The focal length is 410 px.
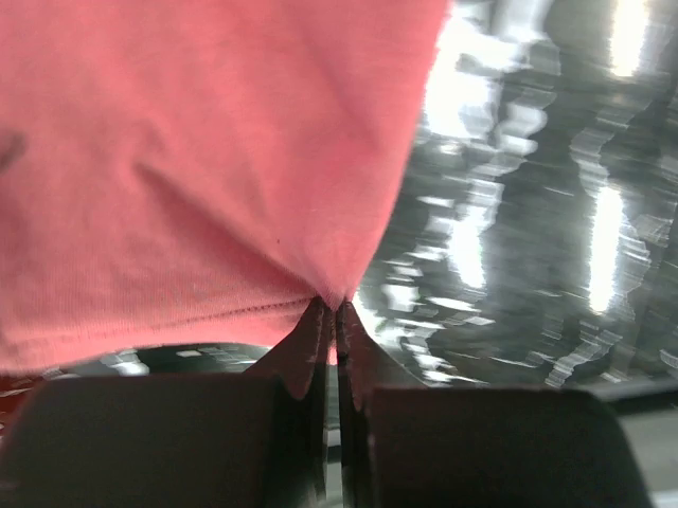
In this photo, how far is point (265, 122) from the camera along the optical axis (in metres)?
0.108

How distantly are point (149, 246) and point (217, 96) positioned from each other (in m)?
0.054

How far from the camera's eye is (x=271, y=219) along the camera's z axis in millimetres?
124

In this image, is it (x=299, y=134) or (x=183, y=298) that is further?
(x=183, y=298)

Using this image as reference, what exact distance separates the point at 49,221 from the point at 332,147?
0.090 meters

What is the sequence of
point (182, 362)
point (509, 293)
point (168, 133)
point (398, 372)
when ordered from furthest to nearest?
1. point (182, 362)
2. point (509, 293)
3. point (168, 133)
4. point (398, 372)

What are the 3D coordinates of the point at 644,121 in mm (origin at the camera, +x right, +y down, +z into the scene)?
(83, -37, 111)

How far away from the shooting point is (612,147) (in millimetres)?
116

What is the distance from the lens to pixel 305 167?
0.116 metres

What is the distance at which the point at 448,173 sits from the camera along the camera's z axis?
120mm

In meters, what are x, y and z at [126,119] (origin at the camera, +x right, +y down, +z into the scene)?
(-0.056, -0.036, 0.106)

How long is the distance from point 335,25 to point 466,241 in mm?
78

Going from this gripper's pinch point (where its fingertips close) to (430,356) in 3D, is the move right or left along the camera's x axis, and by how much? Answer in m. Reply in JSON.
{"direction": "right", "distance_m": 0.041}

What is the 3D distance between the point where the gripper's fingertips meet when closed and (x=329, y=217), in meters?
0.041

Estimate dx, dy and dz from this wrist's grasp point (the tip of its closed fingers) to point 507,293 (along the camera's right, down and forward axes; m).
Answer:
(0.065, -0.006, 0.006)

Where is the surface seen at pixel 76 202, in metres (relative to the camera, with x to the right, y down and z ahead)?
(-0.078, -0.016, 0.121)

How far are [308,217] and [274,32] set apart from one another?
49mm

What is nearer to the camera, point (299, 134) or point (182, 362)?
point (299, 134)

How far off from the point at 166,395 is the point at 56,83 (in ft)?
0.339

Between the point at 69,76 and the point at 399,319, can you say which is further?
the point at 399,319

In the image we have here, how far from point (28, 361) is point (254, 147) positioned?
11.9 cm

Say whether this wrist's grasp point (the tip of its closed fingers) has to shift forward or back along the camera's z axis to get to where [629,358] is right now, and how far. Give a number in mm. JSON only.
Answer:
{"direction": "forward", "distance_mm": 35}

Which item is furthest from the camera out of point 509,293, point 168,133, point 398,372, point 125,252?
point 509,293

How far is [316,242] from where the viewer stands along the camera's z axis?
4.97 inches

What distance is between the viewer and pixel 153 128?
108 millimetres

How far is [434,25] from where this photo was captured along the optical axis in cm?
9.4

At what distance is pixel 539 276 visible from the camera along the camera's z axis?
0.149 meters
